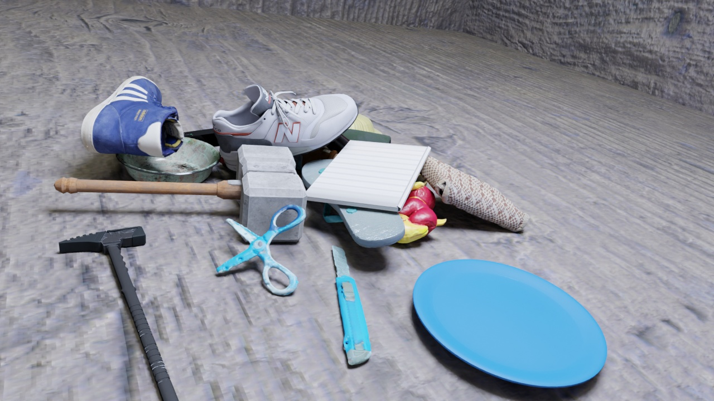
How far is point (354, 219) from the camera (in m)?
0.739
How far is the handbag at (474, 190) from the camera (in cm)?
85.5
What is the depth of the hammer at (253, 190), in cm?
71.1
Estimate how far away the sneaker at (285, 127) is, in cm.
80.5
